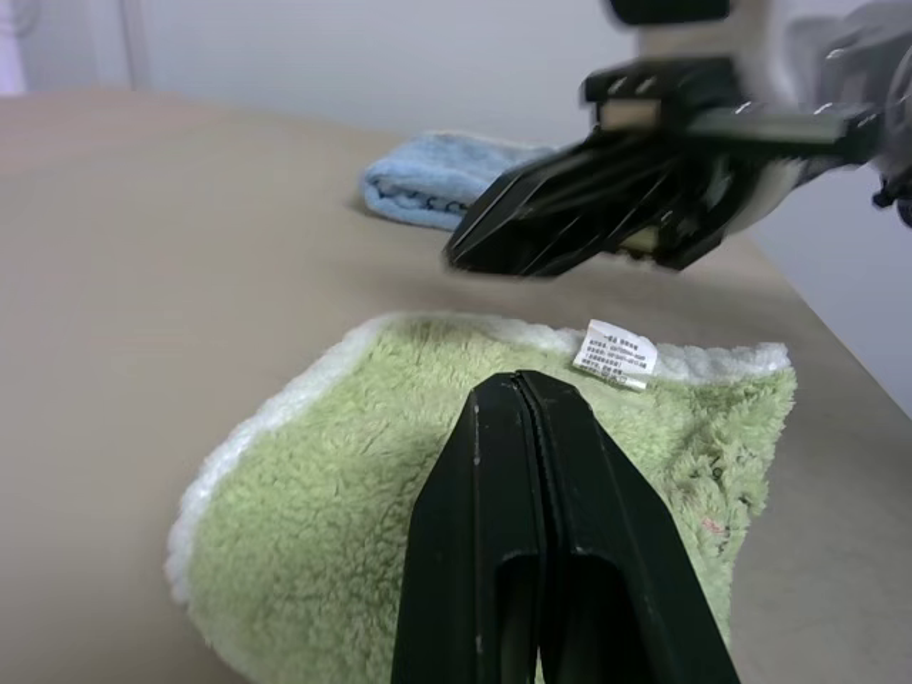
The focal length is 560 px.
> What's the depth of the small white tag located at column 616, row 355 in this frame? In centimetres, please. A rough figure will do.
18 cm
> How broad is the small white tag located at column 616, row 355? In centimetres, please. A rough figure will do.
2 cm
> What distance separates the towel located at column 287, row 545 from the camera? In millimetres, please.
111 mm
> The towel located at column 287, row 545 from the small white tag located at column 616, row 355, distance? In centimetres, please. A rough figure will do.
12 cm
